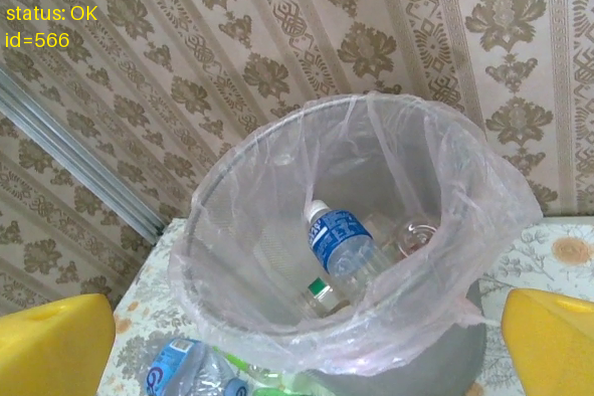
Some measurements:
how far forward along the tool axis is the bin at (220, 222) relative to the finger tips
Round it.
27 centimetres.

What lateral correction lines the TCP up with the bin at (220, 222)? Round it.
8 centimetres to the left.

